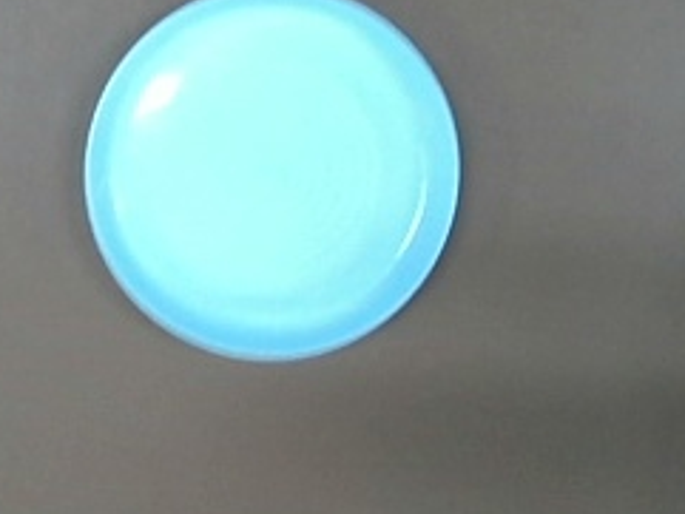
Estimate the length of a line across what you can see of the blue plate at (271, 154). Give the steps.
Real size ≈ 18.6 cm
Edge pixels: (86, 171), (459, 171)
Size in the image = 459 - 86 = 373 px
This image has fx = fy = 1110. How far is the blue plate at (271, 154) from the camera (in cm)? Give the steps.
Depth = focal length · real size / size in the image = 1110 · 18.6 / 373 = 55.4 cm
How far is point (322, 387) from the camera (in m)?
0.573
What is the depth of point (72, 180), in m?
0.571
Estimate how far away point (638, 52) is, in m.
0.553
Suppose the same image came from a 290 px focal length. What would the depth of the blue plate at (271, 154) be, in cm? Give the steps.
Depth = focal length · real size / size in the image = 290 · 18.6 / 373 = 14.5 cm
